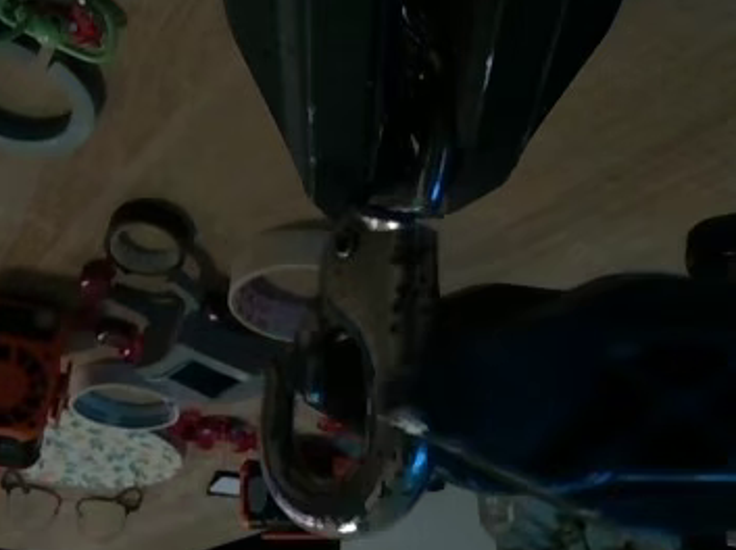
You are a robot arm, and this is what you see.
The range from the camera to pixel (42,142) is 0.356 m.
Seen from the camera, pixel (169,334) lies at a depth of 0.463 m.
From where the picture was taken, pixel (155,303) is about 0.479 m away.
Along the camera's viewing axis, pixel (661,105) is 0.357 m out.
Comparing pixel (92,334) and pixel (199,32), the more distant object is pixel (92,334).
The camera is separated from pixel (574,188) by 0.405 m.
